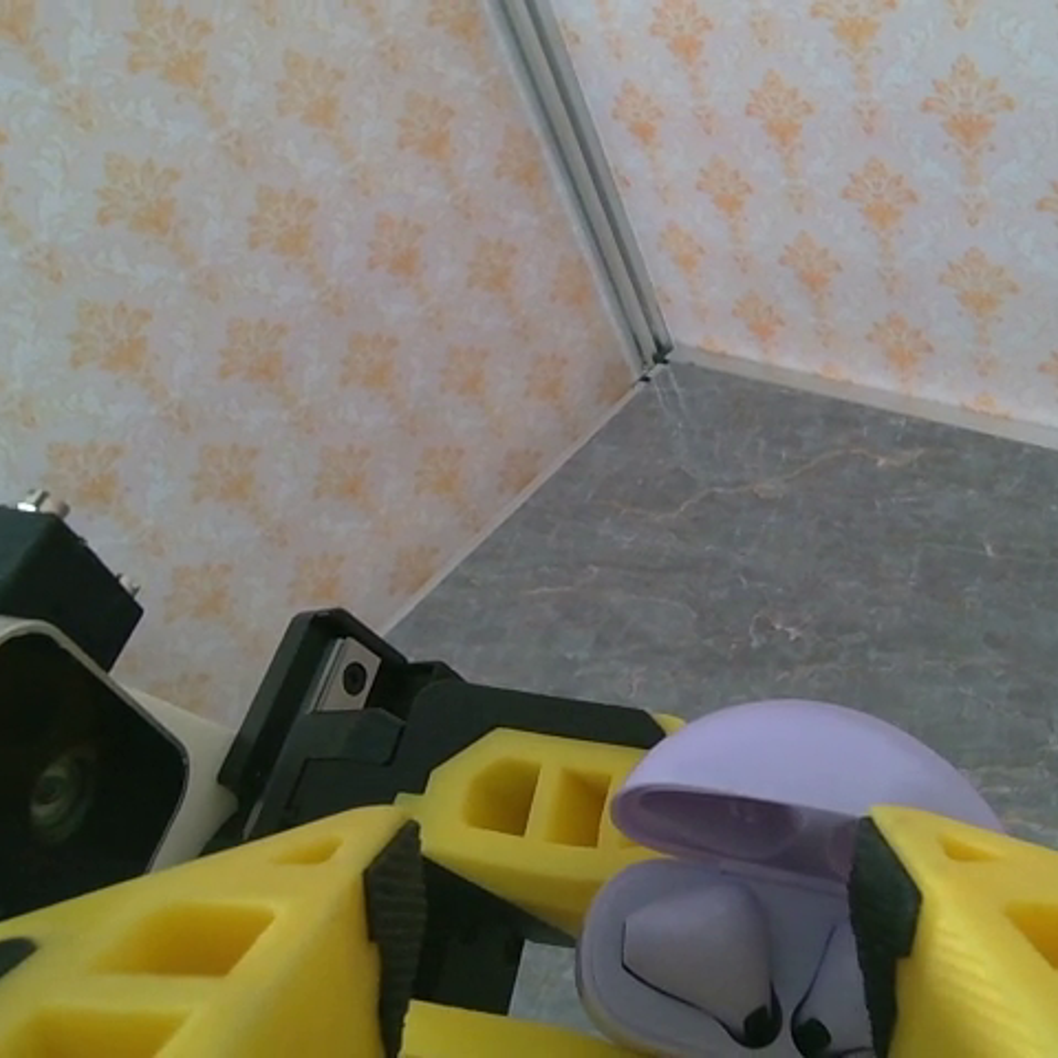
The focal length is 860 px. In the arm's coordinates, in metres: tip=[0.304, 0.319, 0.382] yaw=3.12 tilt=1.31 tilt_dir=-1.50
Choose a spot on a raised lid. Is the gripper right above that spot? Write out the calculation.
Raised lid: pixel (803, 770)
Where the gripper would land: (674, 896)
Error right in the image ~ 0.019 m
Error up in the image ~ 0.006 m
Image right, in the arm's axes = (cos(yaw), sin(yaw)) = (cos(3.12), sin(3.12)) = (-1.000, 0.022)
Image up, in the arm's axes = (-sin(yaw), cos(yaw)) = (-0.022, -1.000)
Move = error right * image right + error up * image up = 0.019 * (-1.000, 0.022) + 0.006 * (-0.022, -1.000) = (-0.019, -0.006) m
New position = tip + move = (0.304, 0.319) + (-0.019, -0.006) = (0.285, 0.313) m
Length of the move = sqrt((-0.019)**2 + (-0.006)**2) = 0.01992 m
Lined up (within 0.02 m)? 0.01992 < 0.02, so yes
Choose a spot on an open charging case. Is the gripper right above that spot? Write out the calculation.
Open charging case: pixel (735, 970)
Where the gripper would land: (674, 896)
Error right in the image ~ 0.005 m
Error up in the image ~ -0.007 m
Image right, in the arm's axes = (cos(yaw), sin(yaw)) = (cos(3.12), sin(3.12)) = (-1.000, 0.022)
Image up, in the arm's axes = (-sin(yaw), cos(yaw)) = (-0.022, -1.000)
Move = error right * image right + error up * image up = 0.005 * (-1.000, 0.022) + (-0.007) * (-0.022, -1.000) = (-0.005, 0.007) m
New position = tip + move = (0.304, 0.319) + (-0.005, 0.007) = (0.299, 0.326) m
Length of the move = sqrt((-0.005)**2 + 0.007**2) = 0.009 m
Lined up (within 0.02 m)? 0.009 < 0.02, so yes
